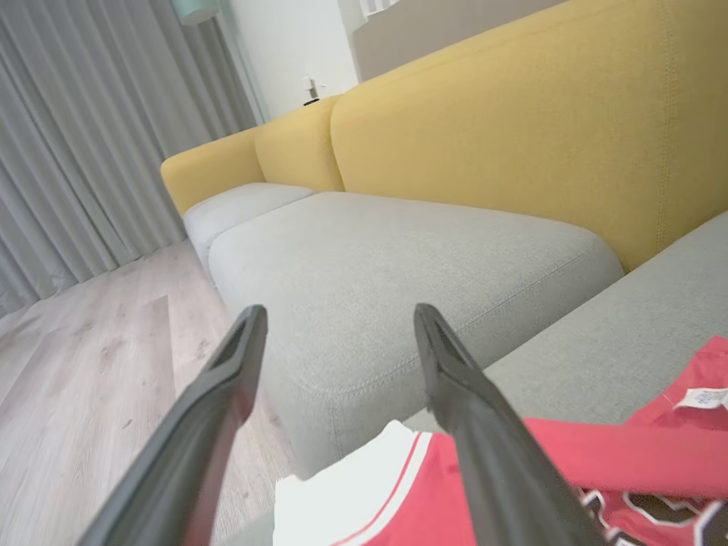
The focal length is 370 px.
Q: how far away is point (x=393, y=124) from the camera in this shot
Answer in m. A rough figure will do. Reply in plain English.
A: Along the camera's viewing axis, point (x=393, y=124) is 1.07 meters out.
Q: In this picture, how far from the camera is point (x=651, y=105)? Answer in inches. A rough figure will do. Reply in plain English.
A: From where the picture was taken, point (x=651, y=105) is about 21 inches away.
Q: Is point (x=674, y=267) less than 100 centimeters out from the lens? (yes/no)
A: Yes.
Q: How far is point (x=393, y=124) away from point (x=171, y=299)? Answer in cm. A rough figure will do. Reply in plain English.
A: A straight line from point (x=393, y=124) to point (x=171, y=299) would be 147 centimeters long.
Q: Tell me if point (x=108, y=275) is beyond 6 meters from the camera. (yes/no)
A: No.
